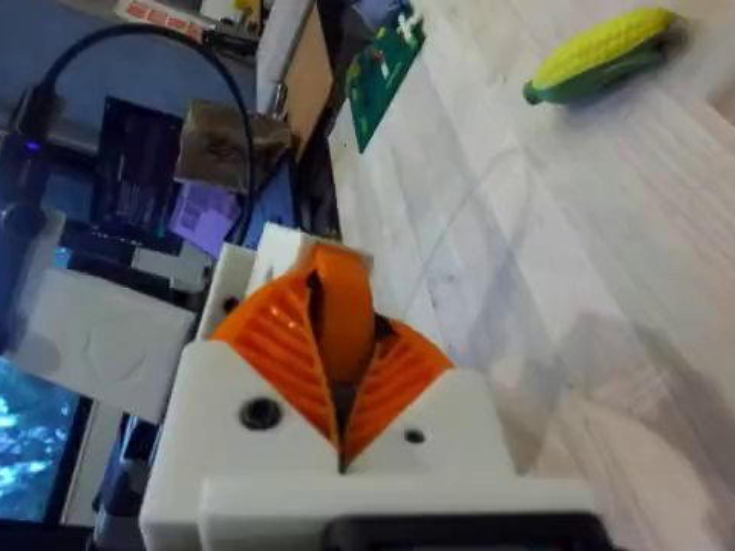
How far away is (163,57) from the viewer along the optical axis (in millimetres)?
2940

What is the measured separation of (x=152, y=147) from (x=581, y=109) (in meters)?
1.78

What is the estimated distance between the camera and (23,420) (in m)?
2.81

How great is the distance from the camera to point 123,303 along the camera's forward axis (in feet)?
0.90

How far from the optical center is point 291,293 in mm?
177

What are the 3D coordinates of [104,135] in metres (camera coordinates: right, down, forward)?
(-0.884, -0.473, 1.827)

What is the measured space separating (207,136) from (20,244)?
3.845 feet

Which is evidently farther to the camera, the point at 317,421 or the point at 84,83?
the point at 84,83

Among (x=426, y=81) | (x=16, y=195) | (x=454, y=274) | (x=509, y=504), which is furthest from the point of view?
(x=426, y=81)

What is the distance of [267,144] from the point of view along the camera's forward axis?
1444mm

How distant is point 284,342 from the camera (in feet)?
0.54

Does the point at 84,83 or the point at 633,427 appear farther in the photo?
the point at 84,83

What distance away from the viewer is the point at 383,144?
0.65m

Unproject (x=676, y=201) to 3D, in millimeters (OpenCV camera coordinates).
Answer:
(146, -35, 276)

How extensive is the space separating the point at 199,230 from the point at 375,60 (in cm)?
147.4

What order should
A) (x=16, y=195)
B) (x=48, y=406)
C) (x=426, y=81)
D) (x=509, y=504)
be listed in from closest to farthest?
(x=509, y=504)
(x=16, y=195)
(x=426, y=81)
(x=48, y=406)

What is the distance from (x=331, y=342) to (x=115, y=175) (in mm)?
2017

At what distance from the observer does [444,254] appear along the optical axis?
46.2 cm

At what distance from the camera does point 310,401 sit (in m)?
0.15

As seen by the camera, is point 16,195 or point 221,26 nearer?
point 16,195

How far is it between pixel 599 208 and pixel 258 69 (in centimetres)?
274.6

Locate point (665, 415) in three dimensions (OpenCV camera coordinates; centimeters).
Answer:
(12.9, 6.1, 25.4)

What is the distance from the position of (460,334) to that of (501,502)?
0.31 meters
